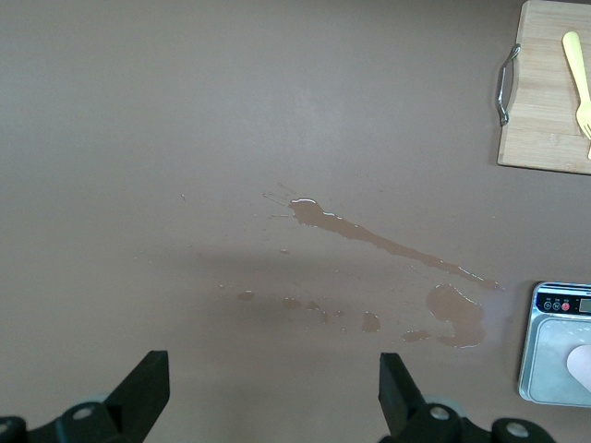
Of point (x=430, y=43) and point (x=144, y=383), which sits deeper in the scene? -> point (x=430, y=43)
Between point (x=58, y=363) and point (x=216, y=149), what's the distance (centimetres)? Leave out the unit. -> 44.5
At what distance from the camera does point (x=188, y=297) appear (centimetres)? Leave out the unit. -> 58.1
I want to know how far point (x=49, y=360) is from the camera. Answer in centimetres. Leave out the unit. -> 59.3
What's the straight distance from point (x=144, y=383) over to point (x=49, y=360) (centimetres)? Leave out the unit. -> 61.4
Find the distance between point (x=58, y=363) and the camera. Answer in centimetres. Leave out the unit. -> 59.4
Let me know the depth of point (x=216, y=149). Answer in centimetres. Leave out the unit. -> 55.1
